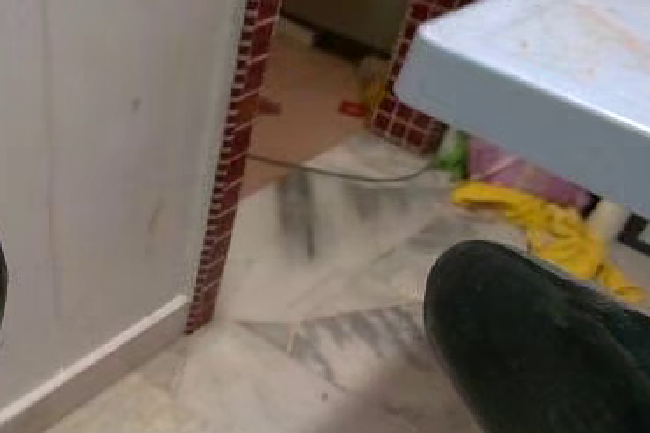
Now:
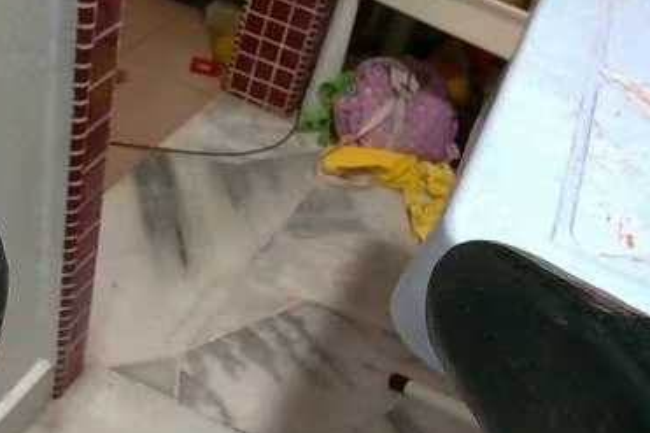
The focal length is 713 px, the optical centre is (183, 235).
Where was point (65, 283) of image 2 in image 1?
[209, 225]
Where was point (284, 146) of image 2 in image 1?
[417, 179]
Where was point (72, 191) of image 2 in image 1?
[223, 145]
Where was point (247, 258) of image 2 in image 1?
[368, 260]
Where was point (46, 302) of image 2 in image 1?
[192, 241]
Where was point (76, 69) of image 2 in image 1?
[237, 45]
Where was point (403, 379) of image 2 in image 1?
hidden
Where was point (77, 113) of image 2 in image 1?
[235, 80]
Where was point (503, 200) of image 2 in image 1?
[454, 25]
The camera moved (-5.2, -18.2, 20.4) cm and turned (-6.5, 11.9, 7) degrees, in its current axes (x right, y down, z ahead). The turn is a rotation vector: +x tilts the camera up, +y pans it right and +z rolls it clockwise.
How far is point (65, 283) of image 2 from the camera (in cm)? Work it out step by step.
Match in image 1: (209, 225)
Lens distortion: small
With the camera's turn undone = (209, 225) rotated by (6.5, -11.9, -7) degrees = (53, 149)
Disparity in y = 149 - 283 = -134 px
Pixels from centre = 149 - 235 = -86 px
Depth = (focal length * move down - pixels from centre * move ahead) / disparity = (713 * (-18.2) - (-86) * 20.4) / (-134) = (-12976.6 - (-1754.4)) / (-134) = -11222.2 / (-134) = 83.7 cm
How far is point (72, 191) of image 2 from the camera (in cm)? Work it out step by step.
Match in image 1: (223, 145)
Lens distortion: small
With the camera's turn undone = (223, 145) rotated by (6.5, -11.9, -7) degrees = (57, 64)
Disparity in y = 64 - 191 = -127 px
Pixels from centre = 64 - 235 = -171 px
Depth = (focal length * move down - pixels from centre * move ahead) / disparity = (713 * (-18.2) - (-171) * 20.4) / (-127) = (-12976.6 - (-3488.4)) / (-127) = -9488.2 / (-127) = 74.7 cm
